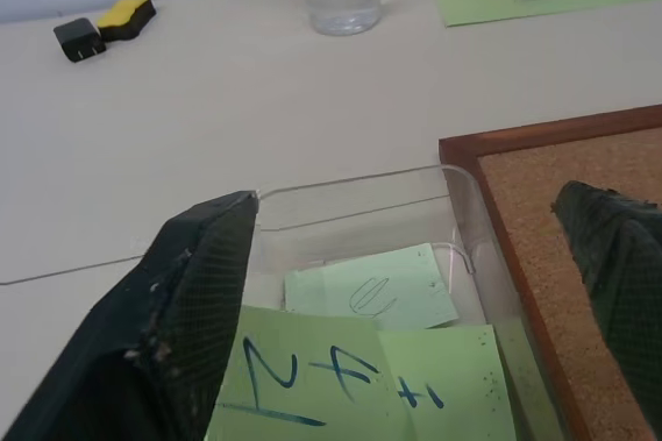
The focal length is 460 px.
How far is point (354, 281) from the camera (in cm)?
22.3
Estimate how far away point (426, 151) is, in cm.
29.2
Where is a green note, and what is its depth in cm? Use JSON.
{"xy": [448, 371], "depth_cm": 18.3}
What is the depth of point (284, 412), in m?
0.153
